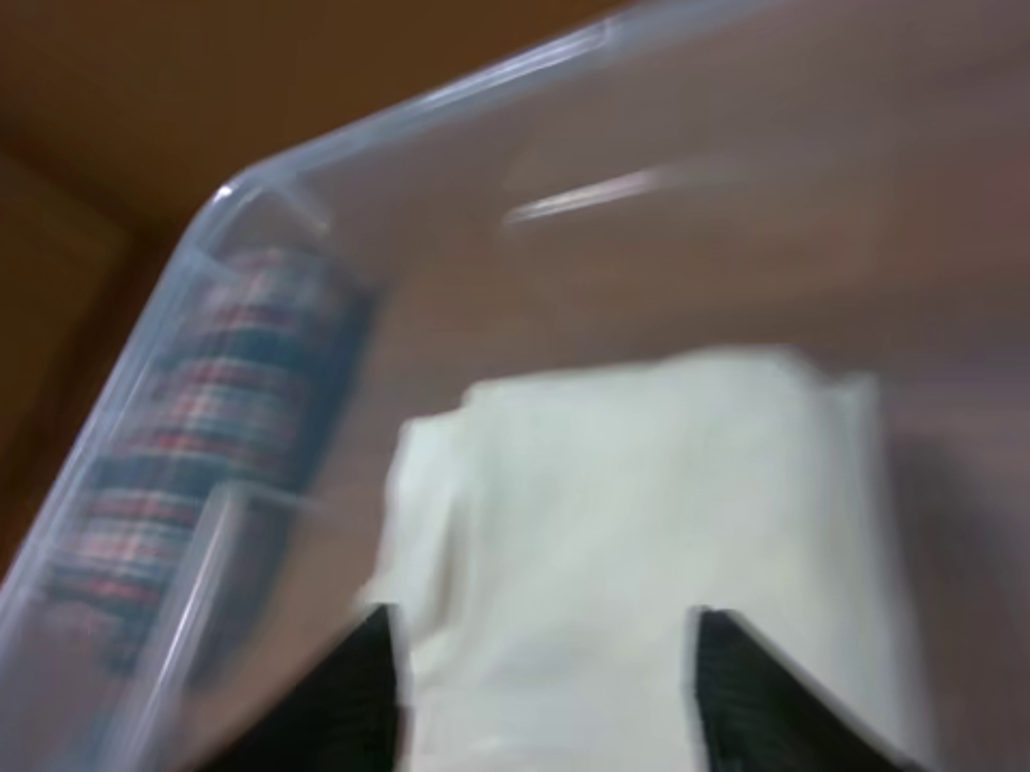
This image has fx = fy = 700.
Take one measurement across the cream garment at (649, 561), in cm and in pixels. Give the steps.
Physical size ~ 13.7 cm
Edge pixels: (375, 574), (887, 551)
Size in the image = sqrt((887 - 375)**2 + (574 - 551)**2) = 513 px
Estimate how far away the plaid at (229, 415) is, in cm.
21.6
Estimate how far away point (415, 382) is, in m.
0.346
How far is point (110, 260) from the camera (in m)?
0.667
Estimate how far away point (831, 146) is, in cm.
28.0
